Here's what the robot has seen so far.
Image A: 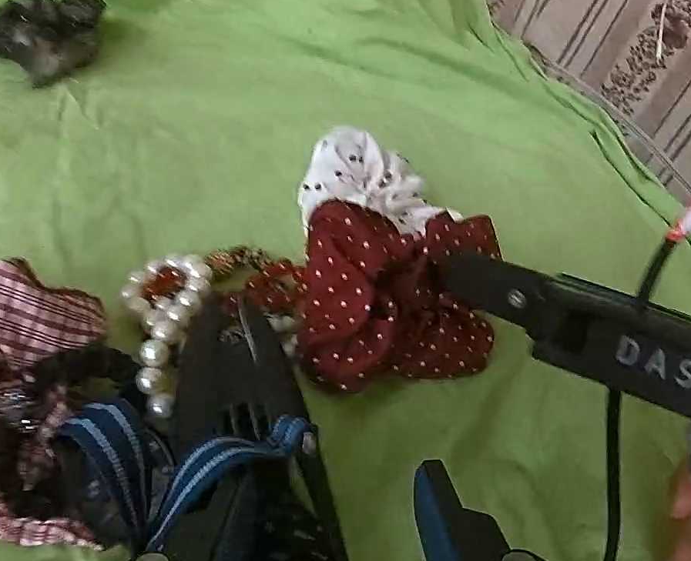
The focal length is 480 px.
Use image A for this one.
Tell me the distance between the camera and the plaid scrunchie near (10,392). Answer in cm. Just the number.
10.9
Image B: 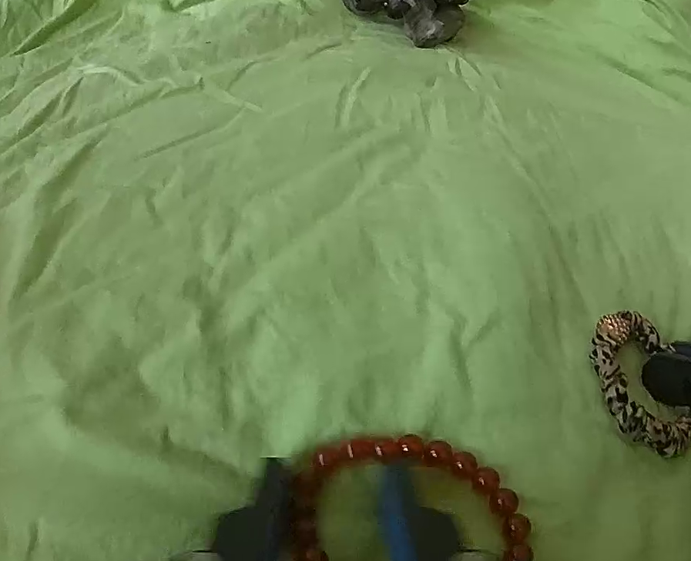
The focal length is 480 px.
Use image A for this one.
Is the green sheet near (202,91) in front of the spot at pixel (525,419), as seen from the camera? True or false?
false
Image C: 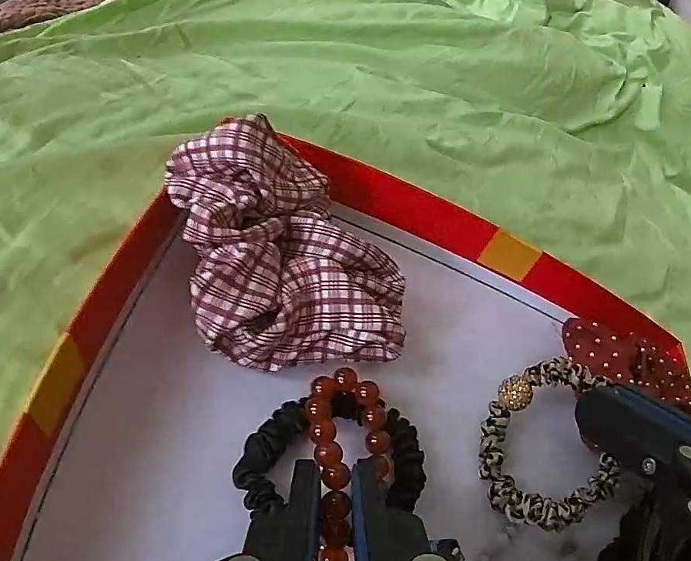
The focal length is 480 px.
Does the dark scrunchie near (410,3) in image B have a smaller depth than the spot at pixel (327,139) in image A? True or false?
false
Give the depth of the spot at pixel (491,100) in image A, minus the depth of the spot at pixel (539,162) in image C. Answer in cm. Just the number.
8.4
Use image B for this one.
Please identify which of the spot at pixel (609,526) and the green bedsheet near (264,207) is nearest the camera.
spot at pixel (609,526)
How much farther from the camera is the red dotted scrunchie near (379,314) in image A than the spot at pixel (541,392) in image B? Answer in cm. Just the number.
4.1
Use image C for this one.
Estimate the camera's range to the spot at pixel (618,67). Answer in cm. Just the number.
41.3
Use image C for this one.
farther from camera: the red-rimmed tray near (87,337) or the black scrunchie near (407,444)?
black scrunchie
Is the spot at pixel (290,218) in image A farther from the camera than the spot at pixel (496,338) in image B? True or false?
true
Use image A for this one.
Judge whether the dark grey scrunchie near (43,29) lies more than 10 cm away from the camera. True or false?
true
